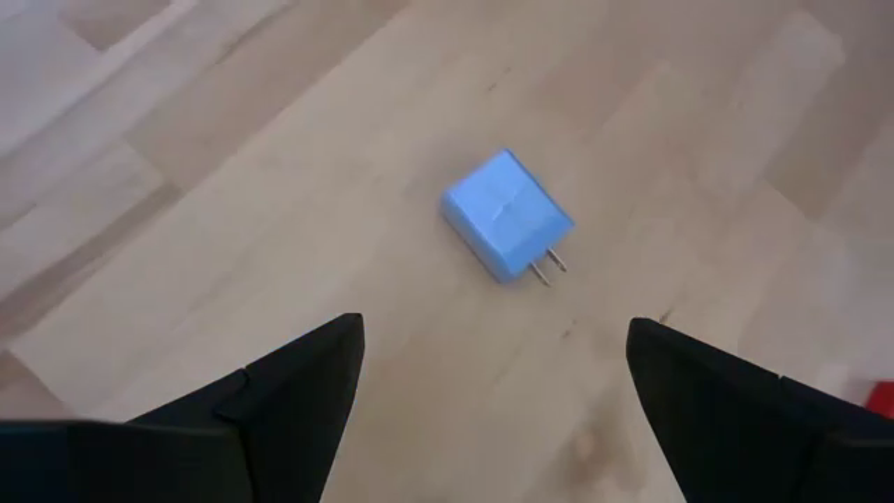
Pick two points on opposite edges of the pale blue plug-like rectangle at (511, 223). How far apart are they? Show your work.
Physical size ≈ 5.6 cm
Edge pixels: (471, 174), (541, 259)
Size in pixels = √((541 − 471)² + (259 − 174)²) = 110 px
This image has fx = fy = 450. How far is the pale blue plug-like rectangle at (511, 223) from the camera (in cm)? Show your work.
Depth = focal length × physical size ÷ size in pixels = 450 × 5.6 ÷ 110 = 22.9 cm
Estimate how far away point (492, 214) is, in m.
0.23
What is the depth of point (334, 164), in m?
0.25
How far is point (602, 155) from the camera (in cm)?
27.4
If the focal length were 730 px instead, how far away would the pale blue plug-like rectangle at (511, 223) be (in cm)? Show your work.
Depth = focal length × physical size ÷ size in pixels = 730 × 5.6 ÷ 110 = 37.2 cm
